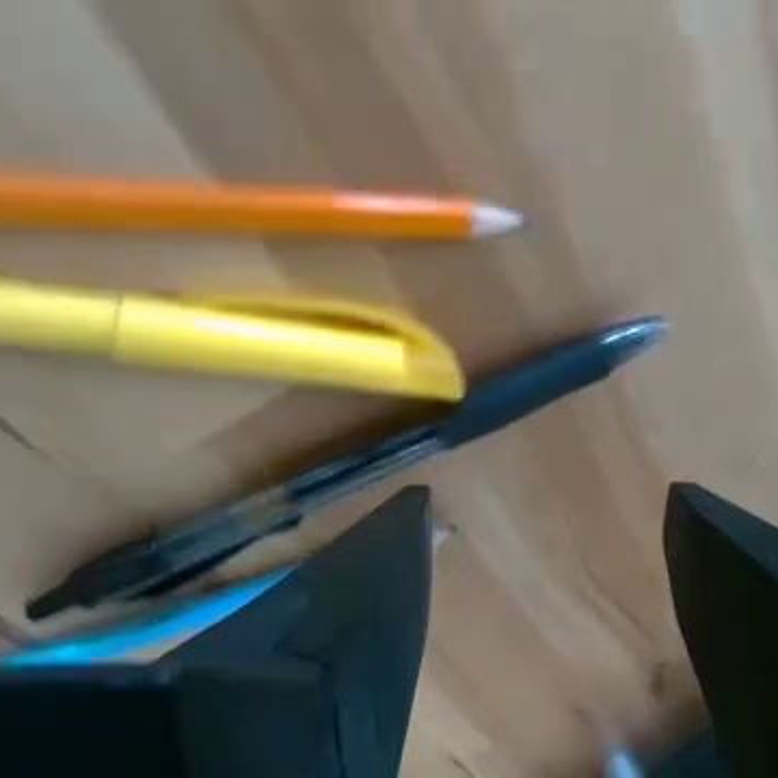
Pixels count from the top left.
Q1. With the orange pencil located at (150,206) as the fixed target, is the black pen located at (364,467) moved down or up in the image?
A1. Up

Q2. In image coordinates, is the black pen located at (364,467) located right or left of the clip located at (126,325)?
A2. Right

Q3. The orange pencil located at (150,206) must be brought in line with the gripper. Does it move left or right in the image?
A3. Right

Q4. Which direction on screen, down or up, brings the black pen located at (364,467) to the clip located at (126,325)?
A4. Up

